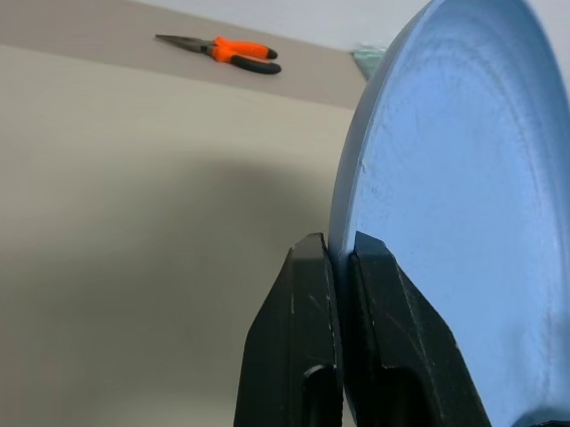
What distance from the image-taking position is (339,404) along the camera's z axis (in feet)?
0.21

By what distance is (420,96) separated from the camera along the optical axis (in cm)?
13.4

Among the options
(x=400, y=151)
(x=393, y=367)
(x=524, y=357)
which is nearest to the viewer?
(x=393, y=367)

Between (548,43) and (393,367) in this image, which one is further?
(548,43)

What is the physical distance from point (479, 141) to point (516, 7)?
0.175ft

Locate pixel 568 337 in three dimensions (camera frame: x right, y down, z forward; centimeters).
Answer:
(14.6, 6.4, 19.8)

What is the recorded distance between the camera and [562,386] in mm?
188

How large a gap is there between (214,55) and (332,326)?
51.3 centimetres

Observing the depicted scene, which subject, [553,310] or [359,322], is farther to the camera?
[553,310]

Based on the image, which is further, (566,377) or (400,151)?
(566,377)

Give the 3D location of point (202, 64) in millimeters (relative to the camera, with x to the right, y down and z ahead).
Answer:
(-102, -186, 494)

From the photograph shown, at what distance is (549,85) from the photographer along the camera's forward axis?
0.617 ft

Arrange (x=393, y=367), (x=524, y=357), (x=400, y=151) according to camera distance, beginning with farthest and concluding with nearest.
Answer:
(x=524, y=357) > (x=400, y=151) > (x=393, y=367)

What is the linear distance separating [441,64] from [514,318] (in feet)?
0.41

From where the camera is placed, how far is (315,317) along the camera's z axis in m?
0.07

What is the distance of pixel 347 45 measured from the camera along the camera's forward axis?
2.190ft

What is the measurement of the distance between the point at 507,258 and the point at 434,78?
0.10 metres

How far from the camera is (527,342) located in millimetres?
188

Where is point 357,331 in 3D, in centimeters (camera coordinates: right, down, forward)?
(1.3, 2.1, 6.9)

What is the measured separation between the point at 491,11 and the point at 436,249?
0.306 ft

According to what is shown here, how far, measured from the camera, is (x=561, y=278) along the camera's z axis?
0.682 feet

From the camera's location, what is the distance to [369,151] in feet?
0.28
